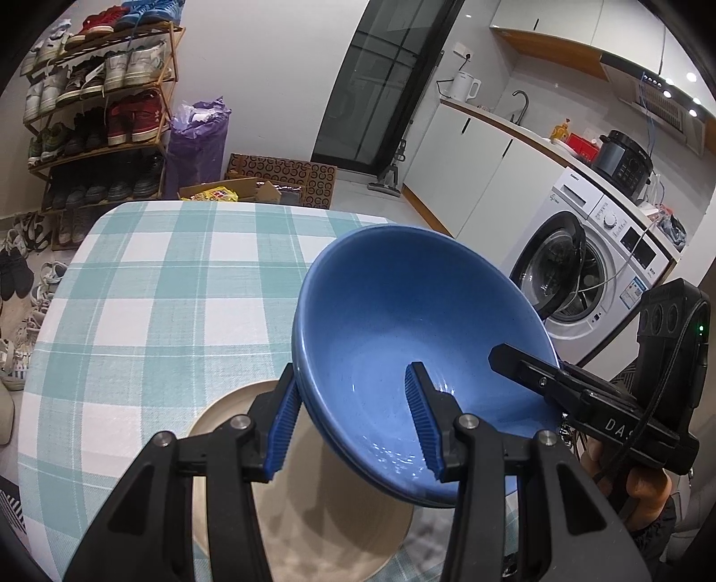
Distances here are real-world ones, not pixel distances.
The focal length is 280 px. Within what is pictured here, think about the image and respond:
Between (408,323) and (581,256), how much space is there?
77.1cm

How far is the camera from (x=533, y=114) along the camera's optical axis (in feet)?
4.449

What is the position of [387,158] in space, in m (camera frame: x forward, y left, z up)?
(1.862, -0.232, 1.039)

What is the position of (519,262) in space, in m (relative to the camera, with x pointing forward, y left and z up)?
(1.050, -0.719, 0.155)

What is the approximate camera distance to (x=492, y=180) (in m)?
1.295

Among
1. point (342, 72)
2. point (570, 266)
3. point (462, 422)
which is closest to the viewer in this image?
point (462, 422)

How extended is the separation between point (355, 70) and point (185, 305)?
1809 millimetres

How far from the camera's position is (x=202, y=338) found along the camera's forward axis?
0.276m

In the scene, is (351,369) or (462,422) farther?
(351,369)

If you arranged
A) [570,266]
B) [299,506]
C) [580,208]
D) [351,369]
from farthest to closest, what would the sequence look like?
[580,208]
[570,266]
[299,506]
[351,369]

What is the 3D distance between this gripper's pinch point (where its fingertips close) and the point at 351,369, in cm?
3.3

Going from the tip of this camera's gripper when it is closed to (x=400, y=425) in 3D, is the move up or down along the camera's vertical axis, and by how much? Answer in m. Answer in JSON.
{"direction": "down", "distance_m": 0.042}

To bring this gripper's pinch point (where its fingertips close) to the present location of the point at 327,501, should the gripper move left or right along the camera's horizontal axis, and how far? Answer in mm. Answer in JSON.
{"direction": "left", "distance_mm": 25}

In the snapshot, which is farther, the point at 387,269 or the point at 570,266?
the point at 570,266

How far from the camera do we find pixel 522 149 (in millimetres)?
1082

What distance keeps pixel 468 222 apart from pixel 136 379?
5.423 feet

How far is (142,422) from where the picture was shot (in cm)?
18.5

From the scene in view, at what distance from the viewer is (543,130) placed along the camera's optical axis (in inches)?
51.77

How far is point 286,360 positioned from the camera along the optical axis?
29.9cm

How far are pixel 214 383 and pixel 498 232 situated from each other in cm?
144.8

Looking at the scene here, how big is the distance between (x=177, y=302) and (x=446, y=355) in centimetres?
31.0

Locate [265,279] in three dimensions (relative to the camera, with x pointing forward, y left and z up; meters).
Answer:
(0.375, 0.129, 0.026)

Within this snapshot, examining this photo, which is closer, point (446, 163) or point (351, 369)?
point (351, 369)

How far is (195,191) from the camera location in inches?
29.77

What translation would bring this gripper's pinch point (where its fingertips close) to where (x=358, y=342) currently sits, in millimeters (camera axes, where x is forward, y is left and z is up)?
(44, -2, 6)

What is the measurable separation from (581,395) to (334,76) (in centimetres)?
124.0

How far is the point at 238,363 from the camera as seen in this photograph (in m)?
0.273
